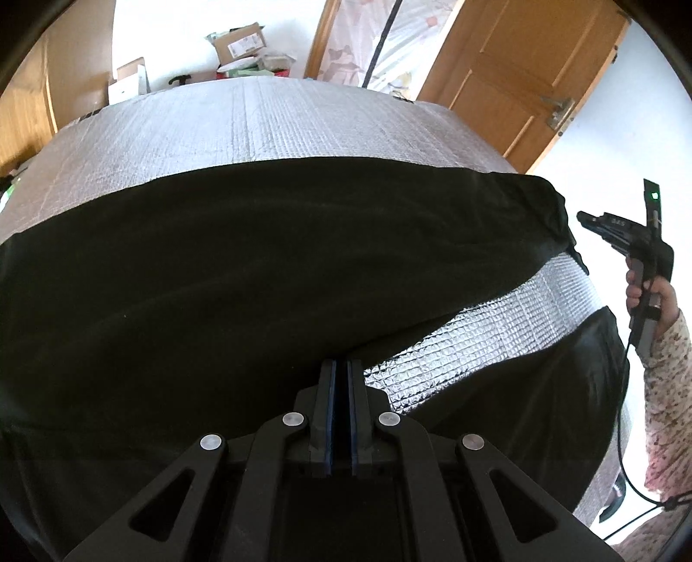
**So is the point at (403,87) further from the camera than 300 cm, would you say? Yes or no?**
No

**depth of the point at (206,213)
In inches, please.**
5.7 in

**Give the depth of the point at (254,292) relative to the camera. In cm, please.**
13.1 cm

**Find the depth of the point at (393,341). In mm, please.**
142 mm

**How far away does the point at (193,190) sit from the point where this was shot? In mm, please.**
150 mm

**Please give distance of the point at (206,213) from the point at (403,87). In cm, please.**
190.0 cm

